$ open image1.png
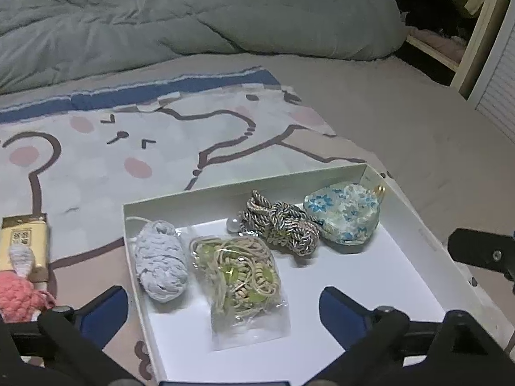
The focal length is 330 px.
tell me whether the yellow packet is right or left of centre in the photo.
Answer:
left
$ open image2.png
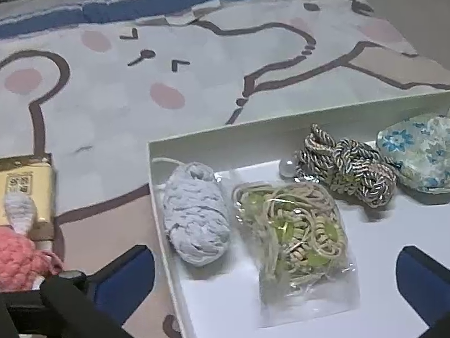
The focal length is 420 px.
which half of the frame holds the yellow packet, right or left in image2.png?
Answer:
left
